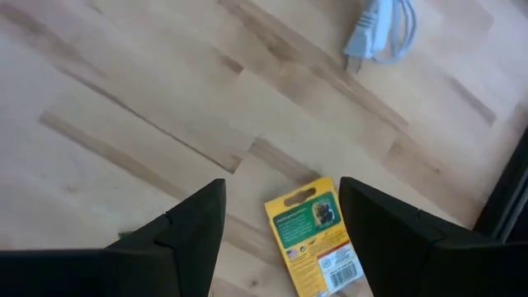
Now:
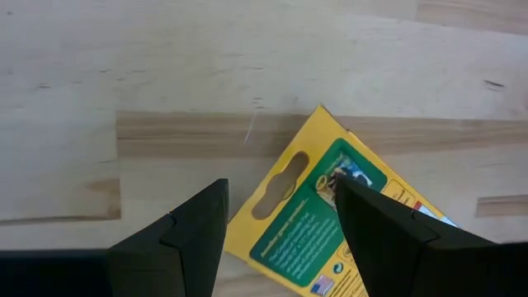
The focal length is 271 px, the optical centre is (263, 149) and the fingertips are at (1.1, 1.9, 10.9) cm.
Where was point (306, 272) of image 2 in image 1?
[289, 242]
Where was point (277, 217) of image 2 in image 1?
[291, 209]
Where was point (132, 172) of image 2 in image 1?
[248, 159]
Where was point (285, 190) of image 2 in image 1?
[300, 199]
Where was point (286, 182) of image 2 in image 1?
[302, 196]
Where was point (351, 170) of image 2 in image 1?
[329, 207]
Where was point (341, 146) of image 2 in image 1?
[330, 195]
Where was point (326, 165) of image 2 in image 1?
[320, 199]
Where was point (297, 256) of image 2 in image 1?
[289, 232]
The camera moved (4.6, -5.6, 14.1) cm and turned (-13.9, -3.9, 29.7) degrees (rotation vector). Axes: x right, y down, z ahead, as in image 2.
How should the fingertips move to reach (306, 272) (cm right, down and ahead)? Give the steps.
In image 1: (289, 242)
Lens distortion: small
Corrected for the turn = (289, 242) rotated by (13.9, 3.9, -29.7) degrees = (331, 148)
Disparity in y = 148 - 272 = -124 px
Pixels from centre = 148 - 149 = -1 px
Depth = (focal length * move down - pixels from centre * move ahead) / disparity = (271 * (-5.6) - (-1) * 14.1) / (-124) = (-1517.6 - (-14.1)) / (-124) = -1503.5 / (-124) = 12.1 cm
Right of the camera = (x - centre x) * depth / focal length = (306 - 263) * 12.1 / 271 = 1.9 cm
Down from the camera = (y - centre y) * depth / focal length = (272 - 149) * 12.1 / 271 = 5.5 cm
Offset = (right, down, depth) - fingertips = (1.9, 5.5, 12.1) - (1.1, 1.9, 10.9) = (0.8, 3.6, 1.2) cm
Between the fingers? no
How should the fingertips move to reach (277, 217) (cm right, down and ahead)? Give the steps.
In image 1: (291, 209)
Lens distortion: small
Corrected for the turn = (291, 209) rotated by (13.9, 3.9, -29.7) degrees = (318, 119)
Disparity in y = 119 - 217 = -98 px
Pixels from centre = 119 - 149 = -30 px
Depth = (focal length * move down - pixels from centre * move ahead) / disparity = (271 * (-5.6) - (-30) * 14.1) / (-98) = (-1517.6 - (-423)) / (-98) = -1094.6 / (-98) = 11.2 cm
Right of the camera = (x - centre x) * depth / focal length = (277 - 263) * 11.2 / 271 = 0.6 cm
Down from the camera = (y - centre y) * depth / focal length = (217 - 149) * 11.2 / 271 = 2.8 cm
Offset = (right, down, depth) - fingertips = (0.6, 2.8, 11.2) - (1.1, 1.9, 10.9) = (-0.5, 0.9, 0.3) cm
Between the fingers? maybe
